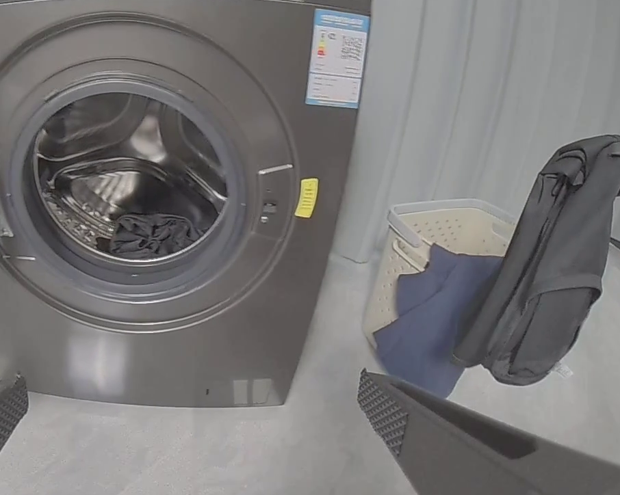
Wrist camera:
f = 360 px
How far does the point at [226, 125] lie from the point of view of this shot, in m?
0.398 m
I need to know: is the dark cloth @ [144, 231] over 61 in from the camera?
no
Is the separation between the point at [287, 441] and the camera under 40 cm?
no
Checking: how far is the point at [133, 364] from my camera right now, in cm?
55.6 cm
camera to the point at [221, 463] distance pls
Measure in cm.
59.6 cm
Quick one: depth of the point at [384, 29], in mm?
920 mm
